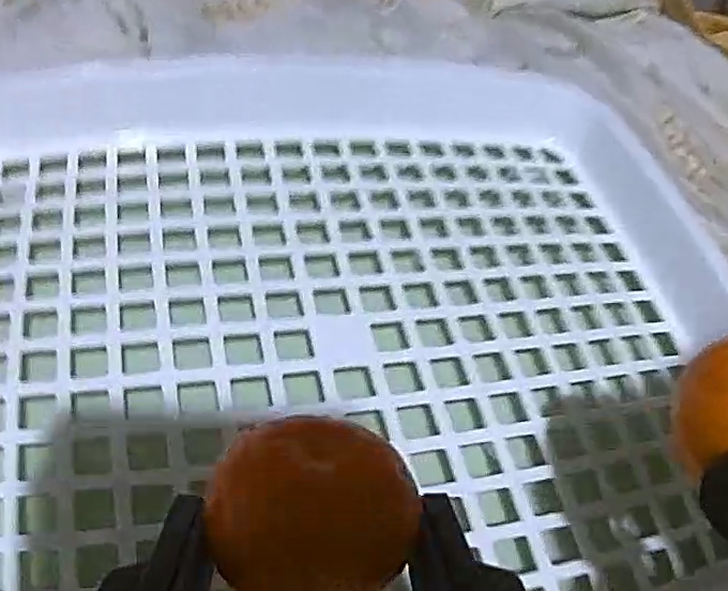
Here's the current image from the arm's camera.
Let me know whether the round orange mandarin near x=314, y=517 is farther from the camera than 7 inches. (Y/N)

N

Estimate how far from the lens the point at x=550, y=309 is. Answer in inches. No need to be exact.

around 9 inches

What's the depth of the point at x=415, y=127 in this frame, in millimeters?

around 286 millimeters

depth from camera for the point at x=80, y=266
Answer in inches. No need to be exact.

around 8 inches

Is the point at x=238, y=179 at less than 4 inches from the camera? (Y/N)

N

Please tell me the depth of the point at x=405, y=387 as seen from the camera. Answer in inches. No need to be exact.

around 8 inches

